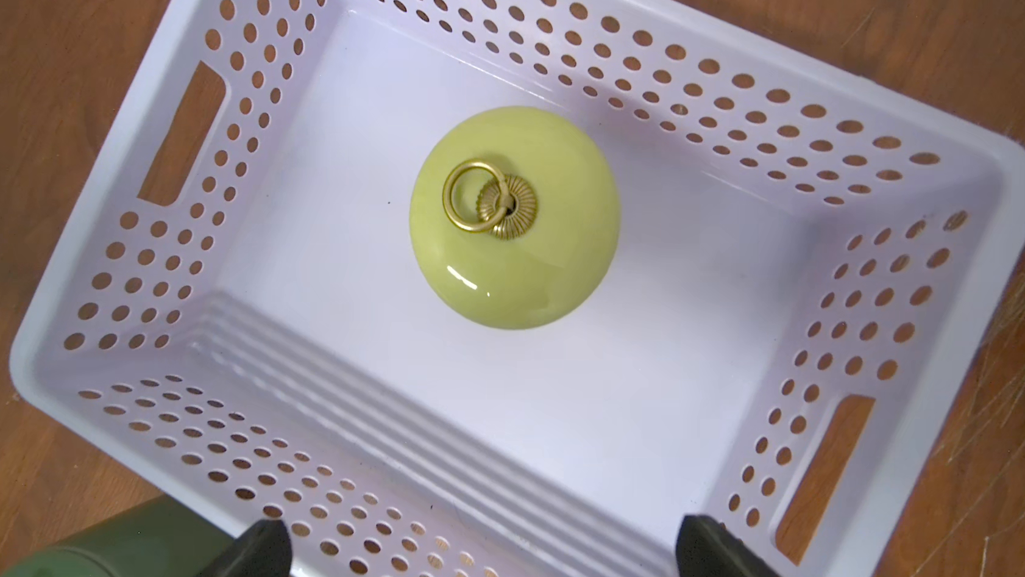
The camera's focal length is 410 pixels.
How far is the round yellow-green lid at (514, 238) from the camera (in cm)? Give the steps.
Physical size ≈ 7.7 cm
Edge pixels: (514, 107), (514, 328)
Apparent size = 328 - 107 = 221 px
Depth = focal length · physical size / apparent size = 410 · 7.7 / 221 = 14.3 cm
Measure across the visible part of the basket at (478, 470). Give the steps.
Physical size ≈ 33.9 cm
Edge pixels: (113, 125), (910, 491)
Apparent size = √((910 - 113)² + (491 - 125)²) = 877 px
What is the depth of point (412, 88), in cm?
24.5
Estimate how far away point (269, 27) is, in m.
0.213
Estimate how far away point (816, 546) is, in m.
0.152
